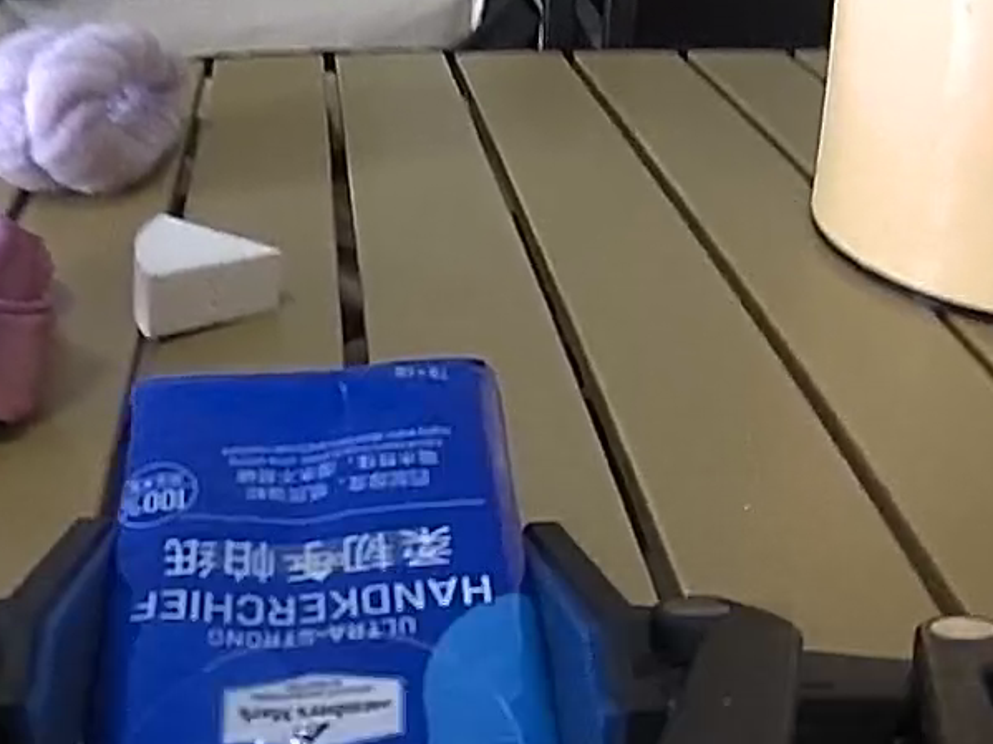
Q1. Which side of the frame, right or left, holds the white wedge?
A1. left

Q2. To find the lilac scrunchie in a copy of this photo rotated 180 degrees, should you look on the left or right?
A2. right

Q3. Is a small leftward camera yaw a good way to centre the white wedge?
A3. yes

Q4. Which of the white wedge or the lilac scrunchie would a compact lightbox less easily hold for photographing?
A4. the lilac scrunchie

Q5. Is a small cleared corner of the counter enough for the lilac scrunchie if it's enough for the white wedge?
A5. no

